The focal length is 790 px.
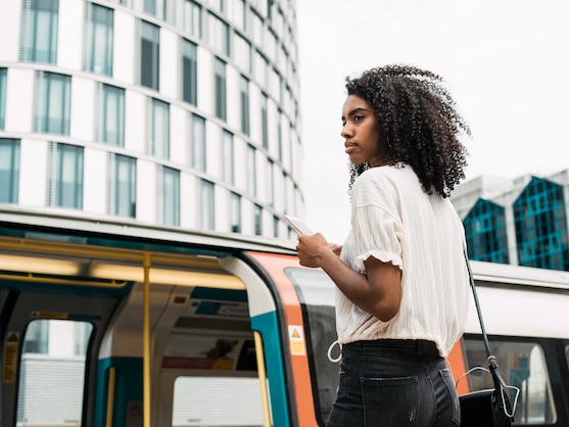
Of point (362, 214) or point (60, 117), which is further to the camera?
point (60, 117)

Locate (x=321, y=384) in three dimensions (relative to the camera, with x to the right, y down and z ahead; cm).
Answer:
(20, 92, 427)

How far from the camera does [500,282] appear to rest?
18.5ft

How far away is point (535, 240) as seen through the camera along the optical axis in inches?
2519

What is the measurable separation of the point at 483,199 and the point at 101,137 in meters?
47.2

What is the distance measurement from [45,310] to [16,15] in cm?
2247

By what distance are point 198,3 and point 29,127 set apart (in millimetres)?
9306

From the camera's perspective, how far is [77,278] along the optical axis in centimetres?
632

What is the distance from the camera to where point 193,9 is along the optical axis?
1233 inches

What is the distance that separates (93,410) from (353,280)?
17.7ft

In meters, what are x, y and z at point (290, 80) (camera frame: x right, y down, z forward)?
(0.30, -6.61, 39.19)

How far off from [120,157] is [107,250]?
2245 centimetres

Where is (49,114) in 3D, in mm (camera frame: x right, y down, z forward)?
(-7808, -3276, 26390)

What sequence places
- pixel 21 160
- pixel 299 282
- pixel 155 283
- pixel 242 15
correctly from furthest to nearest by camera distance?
pixel 242 15, pixel 21 160, pixel 155 283, pixel 299 282

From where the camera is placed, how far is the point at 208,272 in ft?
19.3

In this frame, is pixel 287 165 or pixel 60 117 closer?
pixel 60 117

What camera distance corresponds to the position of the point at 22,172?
25.7 m

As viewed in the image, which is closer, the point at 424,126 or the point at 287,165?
the point at 424,126

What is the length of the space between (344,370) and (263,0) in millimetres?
35719

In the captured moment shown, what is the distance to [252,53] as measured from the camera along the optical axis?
34397 mm

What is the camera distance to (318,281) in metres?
4.68

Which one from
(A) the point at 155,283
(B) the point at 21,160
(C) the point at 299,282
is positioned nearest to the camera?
(C) the point at 299,282

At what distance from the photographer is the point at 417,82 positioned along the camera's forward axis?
209 centimetres
